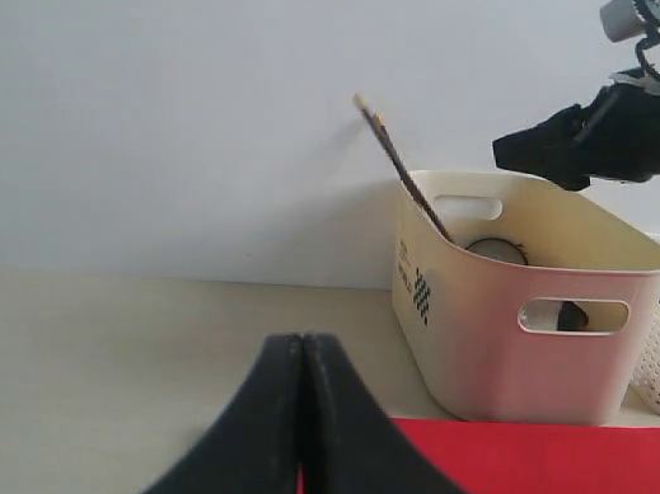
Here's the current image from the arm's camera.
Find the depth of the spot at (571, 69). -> about 61.0 cm
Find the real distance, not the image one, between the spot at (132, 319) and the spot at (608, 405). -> about 42.0 cm
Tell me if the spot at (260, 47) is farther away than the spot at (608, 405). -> yes
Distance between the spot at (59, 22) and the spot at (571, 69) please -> about 48.5 cm
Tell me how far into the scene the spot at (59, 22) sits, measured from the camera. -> about 56.0 cm
